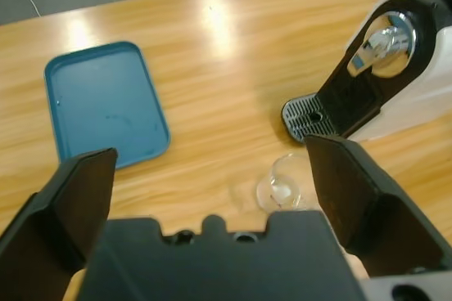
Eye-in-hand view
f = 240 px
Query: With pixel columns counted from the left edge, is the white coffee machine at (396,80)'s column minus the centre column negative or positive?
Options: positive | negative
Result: positive
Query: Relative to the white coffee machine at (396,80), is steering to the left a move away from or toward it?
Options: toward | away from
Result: away from
